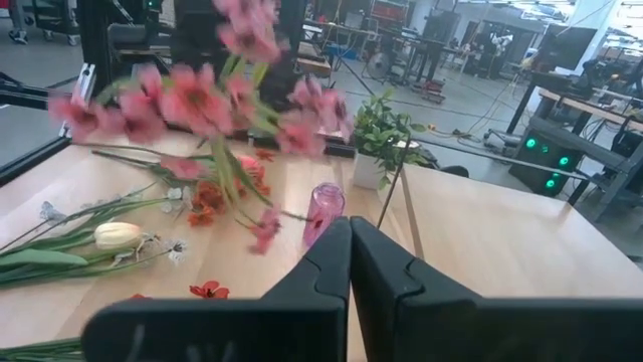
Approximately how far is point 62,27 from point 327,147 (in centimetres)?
463.5

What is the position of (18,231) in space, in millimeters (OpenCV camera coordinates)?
(-341, 59, 365)

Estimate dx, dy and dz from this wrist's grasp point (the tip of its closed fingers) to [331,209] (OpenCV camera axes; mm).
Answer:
(2, 20, 308)

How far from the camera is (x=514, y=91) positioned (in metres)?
3.93

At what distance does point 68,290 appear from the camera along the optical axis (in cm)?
31.2

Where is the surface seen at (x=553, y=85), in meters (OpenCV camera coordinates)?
(2.445, -0.981, 3.409)

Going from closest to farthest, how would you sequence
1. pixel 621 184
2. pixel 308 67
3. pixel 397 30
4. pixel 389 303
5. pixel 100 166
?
pixel 389 303 → pixel 100 166 → pixel 308 67 → pixel 621 184 → pixel 397 30

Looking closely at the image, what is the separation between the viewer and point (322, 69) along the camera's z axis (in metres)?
1.91

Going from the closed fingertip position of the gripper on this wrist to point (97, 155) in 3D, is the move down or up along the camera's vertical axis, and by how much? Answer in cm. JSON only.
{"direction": "up", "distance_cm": 5.8}

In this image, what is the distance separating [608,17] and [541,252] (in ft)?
14.29

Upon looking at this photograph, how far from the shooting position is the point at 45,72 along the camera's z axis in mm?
3012

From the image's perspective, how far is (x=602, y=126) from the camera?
10.241 ft

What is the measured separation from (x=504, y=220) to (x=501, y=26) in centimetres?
470.3

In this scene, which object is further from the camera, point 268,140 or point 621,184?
point 621,184

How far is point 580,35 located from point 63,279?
4.42m

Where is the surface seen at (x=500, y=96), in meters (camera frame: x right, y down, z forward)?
(2.277, -1.052, 4.112)

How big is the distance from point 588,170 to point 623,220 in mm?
492

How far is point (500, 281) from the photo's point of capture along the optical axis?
0.707 ft

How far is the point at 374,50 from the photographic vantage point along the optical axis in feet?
14.23

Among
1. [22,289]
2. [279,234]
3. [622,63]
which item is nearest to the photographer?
[22,289]

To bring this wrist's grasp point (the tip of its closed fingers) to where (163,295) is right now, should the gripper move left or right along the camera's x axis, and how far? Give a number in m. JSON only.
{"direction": "left", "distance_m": 0.171}

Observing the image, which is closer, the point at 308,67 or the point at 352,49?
the point at 308,67

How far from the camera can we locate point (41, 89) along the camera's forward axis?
2.224 feet

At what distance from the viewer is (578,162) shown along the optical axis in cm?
286.4

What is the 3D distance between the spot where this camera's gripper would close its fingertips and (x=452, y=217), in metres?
0.20

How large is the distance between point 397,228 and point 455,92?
14.593ft

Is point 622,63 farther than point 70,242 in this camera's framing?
Yes
